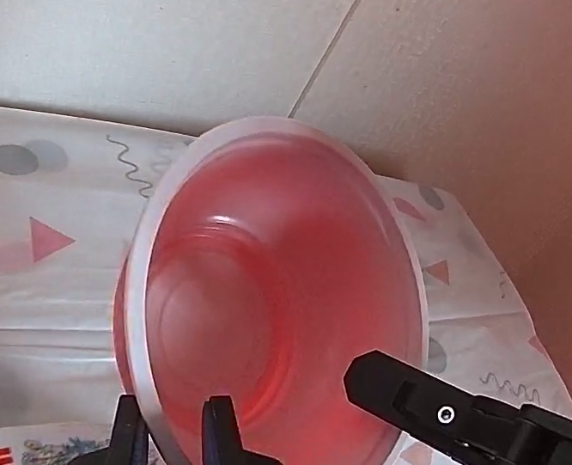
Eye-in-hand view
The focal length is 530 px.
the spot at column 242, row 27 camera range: 36 cm
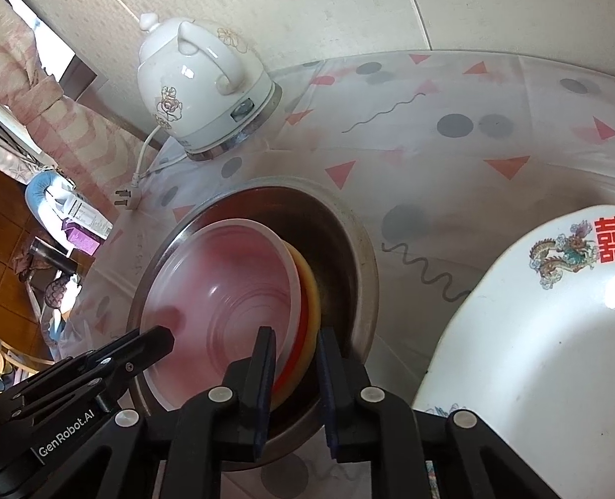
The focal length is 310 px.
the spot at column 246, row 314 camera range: 18 cm
